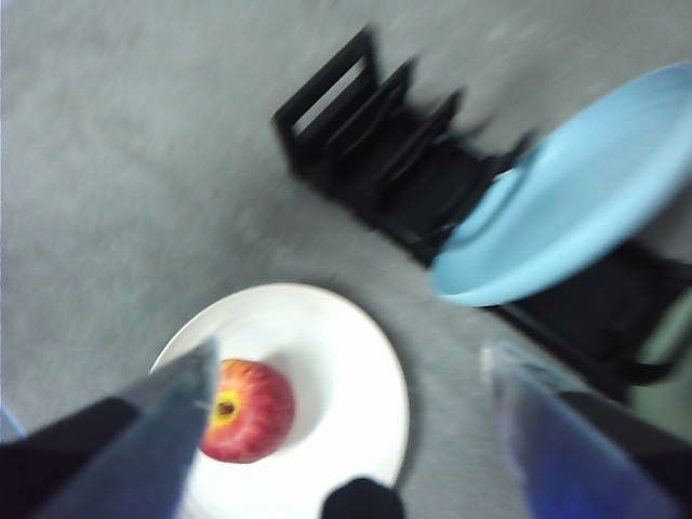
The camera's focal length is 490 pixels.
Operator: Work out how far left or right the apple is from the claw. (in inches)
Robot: 3 in left.
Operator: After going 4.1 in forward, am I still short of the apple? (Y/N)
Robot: Y.
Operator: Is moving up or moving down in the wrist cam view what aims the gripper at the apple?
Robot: Down.
